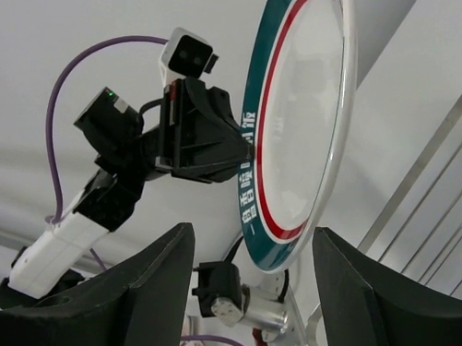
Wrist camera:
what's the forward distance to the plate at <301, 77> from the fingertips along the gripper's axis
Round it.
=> Approximately 13 centimetres.
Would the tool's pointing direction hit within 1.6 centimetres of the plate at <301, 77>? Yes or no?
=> no
